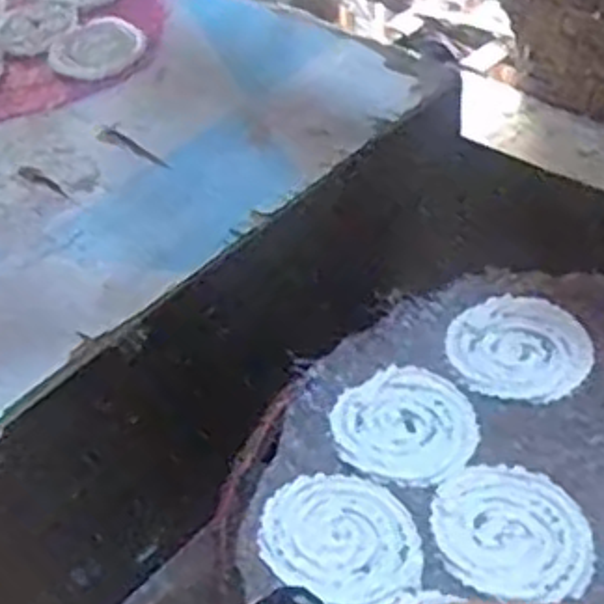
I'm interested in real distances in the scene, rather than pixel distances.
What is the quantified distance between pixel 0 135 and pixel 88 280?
0.687 feet

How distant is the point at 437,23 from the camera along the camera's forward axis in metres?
1.155

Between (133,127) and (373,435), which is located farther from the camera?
(133,127)

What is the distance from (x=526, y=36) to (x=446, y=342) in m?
0.499

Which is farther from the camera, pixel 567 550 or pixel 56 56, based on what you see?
pixel 56 56

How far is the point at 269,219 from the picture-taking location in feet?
2.302

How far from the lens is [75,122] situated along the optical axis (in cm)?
81.9

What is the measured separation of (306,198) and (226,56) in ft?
0.650

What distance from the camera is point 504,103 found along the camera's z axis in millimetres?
1033

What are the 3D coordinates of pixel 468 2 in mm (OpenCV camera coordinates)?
(188, -338, 1176)

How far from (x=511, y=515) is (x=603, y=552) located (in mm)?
47

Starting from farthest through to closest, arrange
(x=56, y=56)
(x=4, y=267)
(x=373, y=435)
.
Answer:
(x=56, y=56), (x=4, y=267), (x=373, y=435)

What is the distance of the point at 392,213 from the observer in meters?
0.730

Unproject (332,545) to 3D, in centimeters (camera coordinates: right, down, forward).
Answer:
(1.5, 12.5, 54.6)

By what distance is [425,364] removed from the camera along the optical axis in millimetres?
635

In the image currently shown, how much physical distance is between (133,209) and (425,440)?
0.271m

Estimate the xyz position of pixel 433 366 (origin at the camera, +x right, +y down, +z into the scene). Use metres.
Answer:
(0.078, 0.038, 0.634)

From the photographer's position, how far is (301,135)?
2.552 ft

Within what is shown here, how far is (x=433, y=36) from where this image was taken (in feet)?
3.749

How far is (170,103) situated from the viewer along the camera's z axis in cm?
82.8

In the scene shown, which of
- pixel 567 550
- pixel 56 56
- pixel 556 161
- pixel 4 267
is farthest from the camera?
pixel 556 161

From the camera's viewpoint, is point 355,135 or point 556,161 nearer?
point 355,135

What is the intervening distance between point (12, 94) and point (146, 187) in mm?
181
